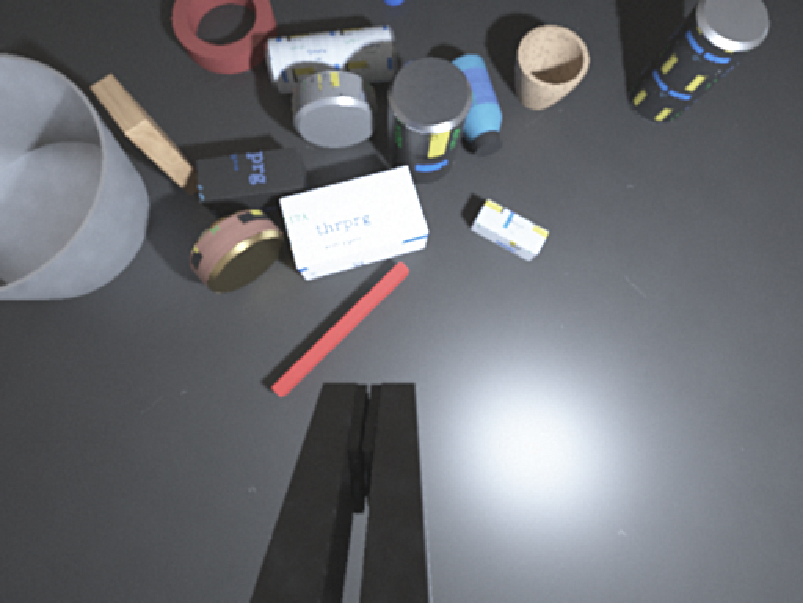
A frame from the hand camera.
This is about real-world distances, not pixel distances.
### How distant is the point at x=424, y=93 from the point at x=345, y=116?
4 inches

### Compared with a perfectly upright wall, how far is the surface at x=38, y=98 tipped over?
11°

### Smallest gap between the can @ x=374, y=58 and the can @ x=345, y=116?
1 inch

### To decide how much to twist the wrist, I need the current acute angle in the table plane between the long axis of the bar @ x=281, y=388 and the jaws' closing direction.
45°

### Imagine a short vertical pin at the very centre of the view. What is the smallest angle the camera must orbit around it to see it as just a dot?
10°

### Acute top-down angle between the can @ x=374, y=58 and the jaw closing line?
9°

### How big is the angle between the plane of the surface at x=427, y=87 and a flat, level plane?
0°

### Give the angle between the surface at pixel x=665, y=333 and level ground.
0°

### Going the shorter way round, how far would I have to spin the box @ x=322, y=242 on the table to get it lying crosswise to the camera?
16°

